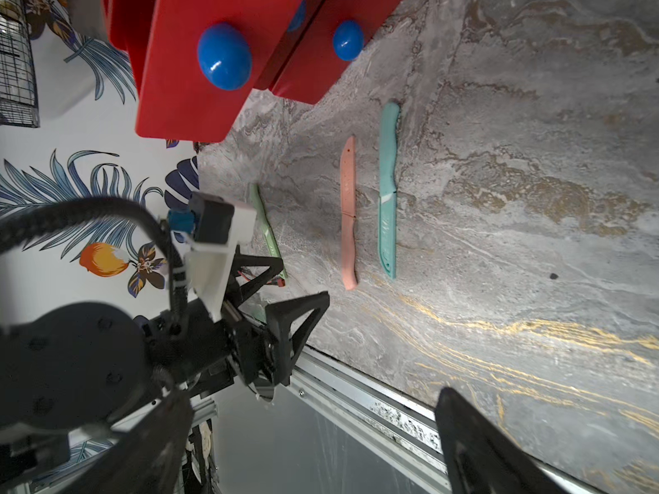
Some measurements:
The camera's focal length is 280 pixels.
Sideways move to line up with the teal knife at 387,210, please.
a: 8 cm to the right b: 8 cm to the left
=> a
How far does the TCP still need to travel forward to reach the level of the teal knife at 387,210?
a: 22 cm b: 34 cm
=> a
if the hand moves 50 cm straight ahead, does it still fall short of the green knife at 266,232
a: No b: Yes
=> a
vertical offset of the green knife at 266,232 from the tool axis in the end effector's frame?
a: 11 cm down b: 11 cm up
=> a
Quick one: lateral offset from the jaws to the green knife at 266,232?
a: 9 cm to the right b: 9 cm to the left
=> b
